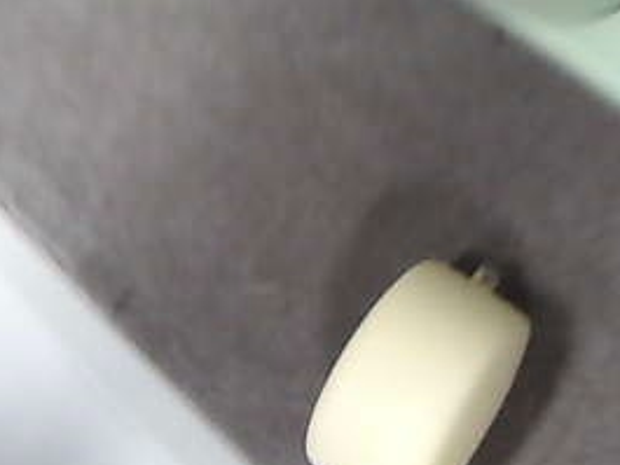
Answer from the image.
closest to lens, the smooth bun @ <417, 391> or the spot at <394, 160>:
The smooth bun @ <417, 391>.
d(the spot at <214, 101>, the smooth bun @ <417, 391>):
5 in.
3D dist the spot at <90, 43> to the spot at <394, 160>:
5 in.
